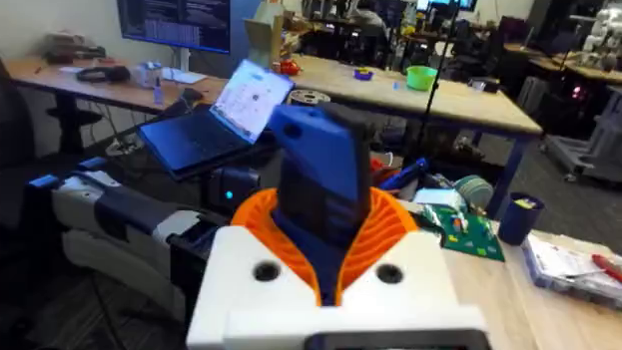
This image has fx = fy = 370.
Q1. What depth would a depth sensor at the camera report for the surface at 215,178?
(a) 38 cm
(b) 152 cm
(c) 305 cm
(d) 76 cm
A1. (b) 152 cm

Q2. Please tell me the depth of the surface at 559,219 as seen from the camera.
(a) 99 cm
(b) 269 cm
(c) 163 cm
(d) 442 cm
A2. (b) 269 cm

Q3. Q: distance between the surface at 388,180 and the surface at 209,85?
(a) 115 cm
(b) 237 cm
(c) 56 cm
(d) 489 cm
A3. (a) 115 cm

